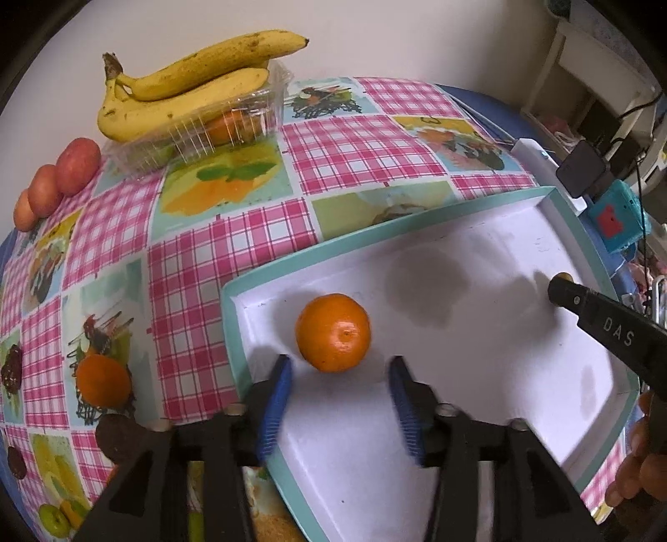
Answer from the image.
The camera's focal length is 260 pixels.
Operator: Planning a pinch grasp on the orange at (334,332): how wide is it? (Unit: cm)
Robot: 3.4 centimeters.
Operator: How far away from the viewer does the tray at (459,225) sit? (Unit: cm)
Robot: 16.5 centimeters.
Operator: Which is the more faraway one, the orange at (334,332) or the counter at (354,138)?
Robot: The counter.
